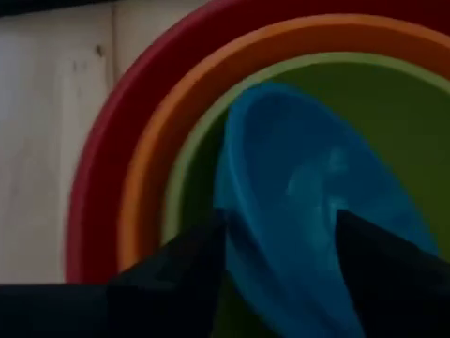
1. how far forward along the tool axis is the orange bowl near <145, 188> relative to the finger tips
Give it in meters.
0.029 m
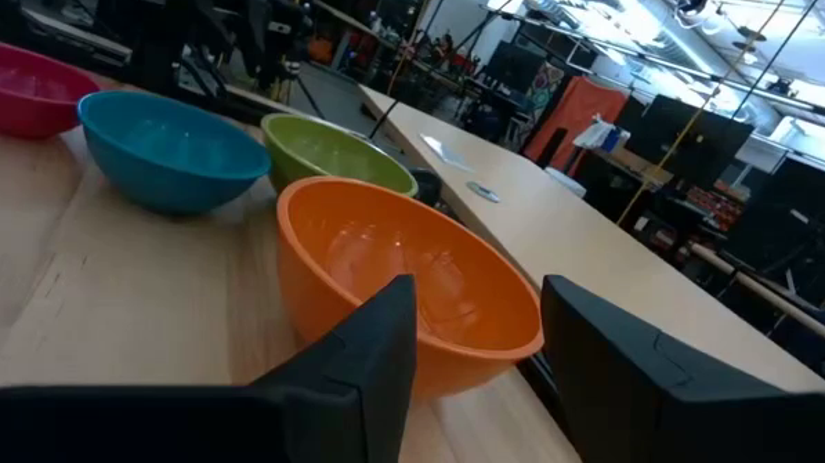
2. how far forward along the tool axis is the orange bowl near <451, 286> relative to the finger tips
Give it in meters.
0.268 m
